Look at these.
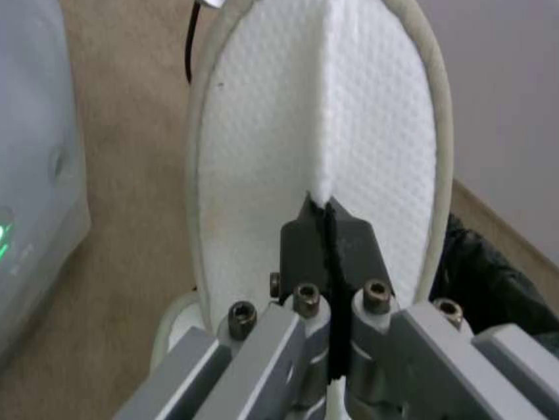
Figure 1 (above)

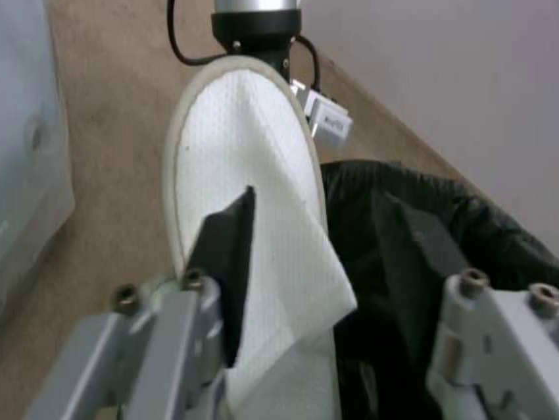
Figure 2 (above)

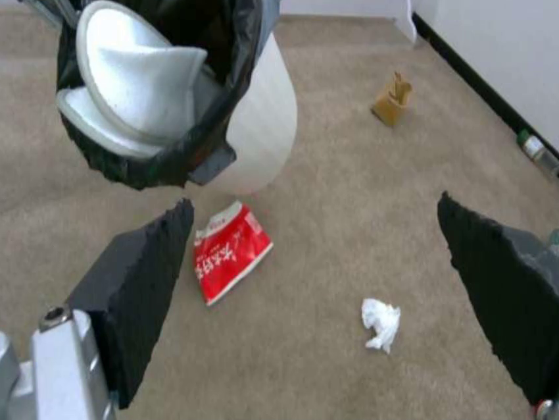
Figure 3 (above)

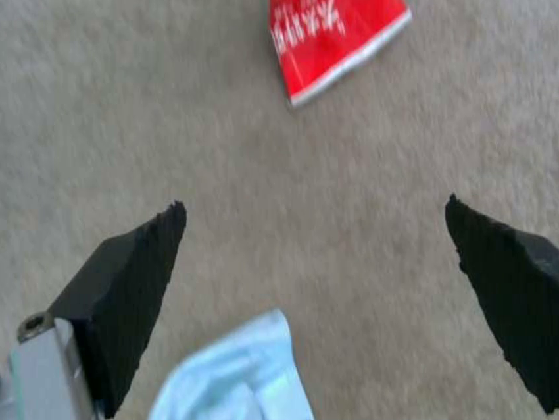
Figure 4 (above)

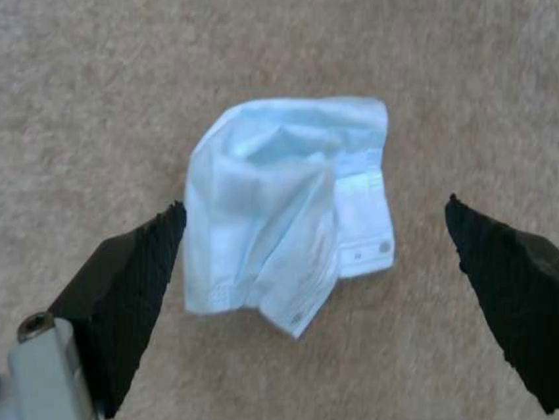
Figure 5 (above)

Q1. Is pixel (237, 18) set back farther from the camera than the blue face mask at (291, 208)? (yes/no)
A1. Yes

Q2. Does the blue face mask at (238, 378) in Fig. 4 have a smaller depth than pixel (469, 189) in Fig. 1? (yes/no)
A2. Yes

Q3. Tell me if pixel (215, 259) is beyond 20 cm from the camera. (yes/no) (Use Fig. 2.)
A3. No

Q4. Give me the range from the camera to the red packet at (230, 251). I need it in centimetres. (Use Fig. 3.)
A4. 61.3 cm

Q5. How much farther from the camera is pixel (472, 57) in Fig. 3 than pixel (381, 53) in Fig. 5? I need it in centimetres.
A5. 122.9 cm

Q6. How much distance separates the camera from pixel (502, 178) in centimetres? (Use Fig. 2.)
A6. 91.0 cm

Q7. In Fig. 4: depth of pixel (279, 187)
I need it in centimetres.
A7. 29.5 cm

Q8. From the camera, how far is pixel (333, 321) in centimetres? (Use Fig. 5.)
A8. 18.5 cm

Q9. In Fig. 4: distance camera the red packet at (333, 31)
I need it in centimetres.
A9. 32.0 cm

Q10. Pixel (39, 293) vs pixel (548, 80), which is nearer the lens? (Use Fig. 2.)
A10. Pixel (39, 293)

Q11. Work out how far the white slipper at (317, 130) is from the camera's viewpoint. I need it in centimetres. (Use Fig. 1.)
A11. 12.6 cm

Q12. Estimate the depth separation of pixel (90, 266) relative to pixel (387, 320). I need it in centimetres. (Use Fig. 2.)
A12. 20.2 cm

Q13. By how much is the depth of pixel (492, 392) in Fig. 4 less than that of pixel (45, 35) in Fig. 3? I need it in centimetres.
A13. 55.6 cm

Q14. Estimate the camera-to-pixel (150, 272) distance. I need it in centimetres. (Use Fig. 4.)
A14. 9.9 cm

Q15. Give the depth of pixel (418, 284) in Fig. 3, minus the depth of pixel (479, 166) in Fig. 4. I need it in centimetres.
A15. 40.5 cm

